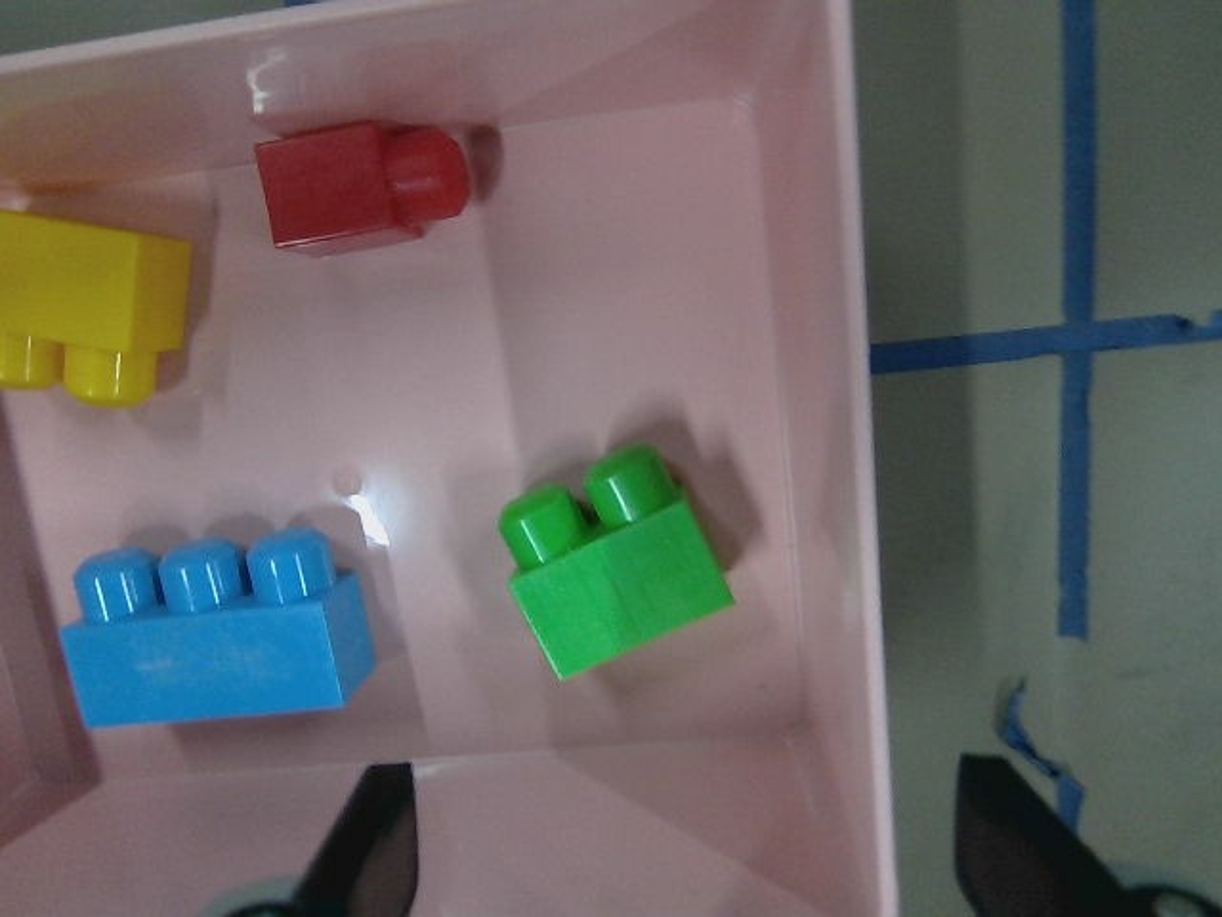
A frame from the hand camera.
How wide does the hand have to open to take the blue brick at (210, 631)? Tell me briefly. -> Best guess: 6.0 centimetres.
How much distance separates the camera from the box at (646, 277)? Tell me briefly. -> Estimated at 29.2 centimetres.
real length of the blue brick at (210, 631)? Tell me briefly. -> Somewhere around 9.9 centimetres.
